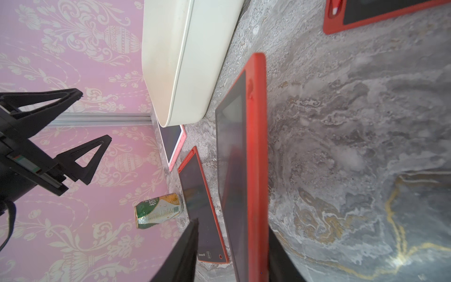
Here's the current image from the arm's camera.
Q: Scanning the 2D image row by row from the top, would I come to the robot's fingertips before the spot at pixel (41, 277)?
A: yes
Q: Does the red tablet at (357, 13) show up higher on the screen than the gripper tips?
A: yes
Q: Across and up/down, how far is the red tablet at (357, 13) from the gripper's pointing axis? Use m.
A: right: 0.098 metres, then up: 0.114 metres
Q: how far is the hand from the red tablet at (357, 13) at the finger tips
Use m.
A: 0.172 metres
